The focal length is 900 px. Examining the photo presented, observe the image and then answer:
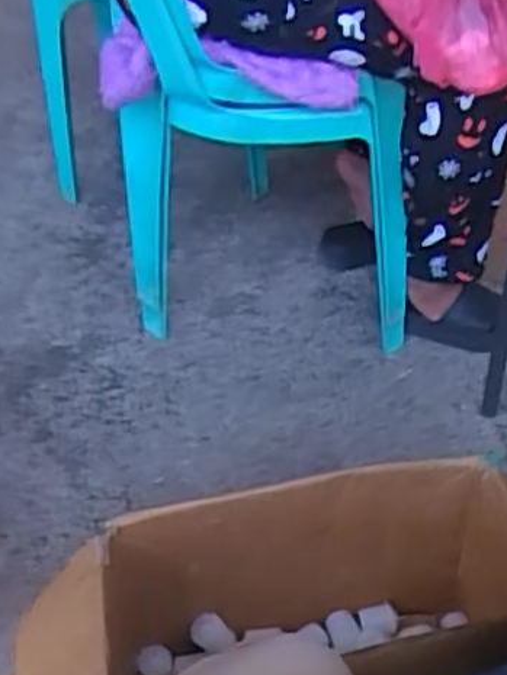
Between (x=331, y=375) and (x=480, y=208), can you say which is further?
(x=331, y=375)

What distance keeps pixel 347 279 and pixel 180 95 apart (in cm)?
51.7

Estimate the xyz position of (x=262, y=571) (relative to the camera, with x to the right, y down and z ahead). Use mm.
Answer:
(9, 262, 989)

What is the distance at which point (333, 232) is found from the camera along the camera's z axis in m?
1.703

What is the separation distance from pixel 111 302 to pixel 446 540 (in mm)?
864

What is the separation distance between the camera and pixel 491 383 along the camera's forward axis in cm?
138.2

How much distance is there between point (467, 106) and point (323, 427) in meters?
0.501

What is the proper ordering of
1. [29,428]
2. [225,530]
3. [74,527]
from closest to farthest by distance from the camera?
[225,530] < [74,527] < [29,428]

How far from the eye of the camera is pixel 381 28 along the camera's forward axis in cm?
110.4

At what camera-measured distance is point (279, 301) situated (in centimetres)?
162.0

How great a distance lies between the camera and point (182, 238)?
1.802 m

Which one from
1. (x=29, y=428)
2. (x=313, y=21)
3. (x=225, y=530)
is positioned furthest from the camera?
(x=29, y=428)

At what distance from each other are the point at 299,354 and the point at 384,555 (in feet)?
1.802

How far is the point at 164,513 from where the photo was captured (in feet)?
2.932

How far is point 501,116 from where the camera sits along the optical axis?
1157 mm

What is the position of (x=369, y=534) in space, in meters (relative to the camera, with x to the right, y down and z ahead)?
(0.127, 0.217, 0.965)

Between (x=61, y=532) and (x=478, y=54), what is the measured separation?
0.799 m

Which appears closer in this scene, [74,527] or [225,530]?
[225,530]

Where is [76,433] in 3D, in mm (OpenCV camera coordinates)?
(-271, 149, 1401)

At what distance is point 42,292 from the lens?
5.634ft

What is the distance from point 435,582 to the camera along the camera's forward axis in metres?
1.032

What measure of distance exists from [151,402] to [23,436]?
0.657 ft
